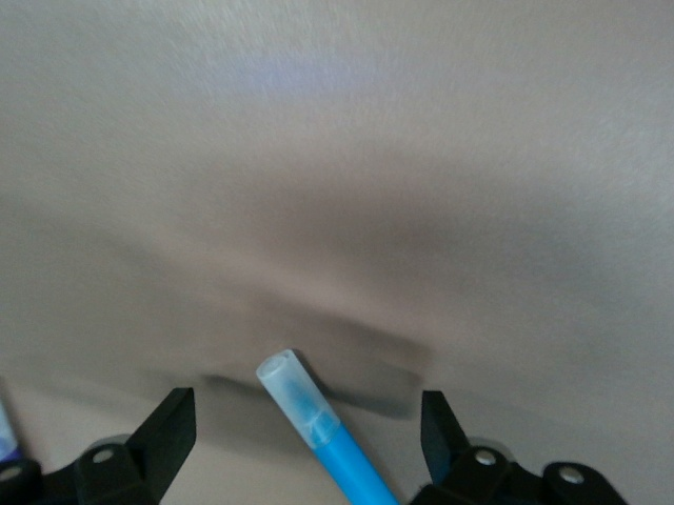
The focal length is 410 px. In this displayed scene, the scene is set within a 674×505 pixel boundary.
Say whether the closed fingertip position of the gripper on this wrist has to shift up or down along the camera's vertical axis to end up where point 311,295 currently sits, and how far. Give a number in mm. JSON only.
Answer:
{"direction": "up", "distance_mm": 45}

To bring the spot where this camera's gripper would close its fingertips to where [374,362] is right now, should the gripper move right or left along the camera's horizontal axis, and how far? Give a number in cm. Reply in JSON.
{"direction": "right", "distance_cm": 2.4}

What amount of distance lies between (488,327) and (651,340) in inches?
2.23

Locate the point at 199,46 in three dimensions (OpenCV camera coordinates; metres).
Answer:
(-0.042, -0.062, 0.121)

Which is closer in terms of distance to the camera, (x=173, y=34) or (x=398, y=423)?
(x=173, y=34)

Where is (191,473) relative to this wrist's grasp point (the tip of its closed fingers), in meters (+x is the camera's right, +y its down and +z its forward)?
(-0.053, 0.035, 0.011)

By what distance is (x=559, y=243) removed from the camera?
0.133 meters

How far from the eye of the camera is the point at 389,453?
0.164 meters

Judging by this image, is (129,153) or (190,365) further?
(190,365)

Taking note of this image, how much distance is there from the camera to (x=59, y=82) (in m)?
0.127

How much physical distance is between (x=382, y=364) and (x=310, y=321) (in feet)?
0.104

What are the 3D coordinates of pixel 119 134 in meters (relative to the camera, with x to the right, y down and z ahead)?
(-0.071, -0.039, 0.131)

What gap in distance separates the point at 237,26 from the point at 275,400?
124mm

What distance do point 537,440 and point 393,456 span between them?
57mm

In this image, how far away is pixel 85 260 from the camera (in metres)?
0.146

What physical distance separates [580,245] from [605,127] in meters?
0.037

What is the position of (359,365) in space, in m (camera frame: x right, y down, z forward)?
(0.008, 0.042, 0.152)

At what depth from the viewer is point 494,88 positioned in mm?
120

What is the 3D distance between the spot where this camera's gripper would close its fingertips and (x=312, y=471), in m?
0.032

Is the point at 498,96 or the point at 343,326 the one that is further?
the point at 343,326

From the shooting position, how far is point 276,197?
134 millimetres

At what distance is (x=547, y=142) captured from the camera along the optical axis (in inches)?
4.85

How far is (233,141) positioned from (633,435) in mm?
181

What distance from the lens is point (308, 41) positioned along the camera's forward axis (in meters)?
0.119

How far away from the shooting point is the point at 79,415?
16.9 cm
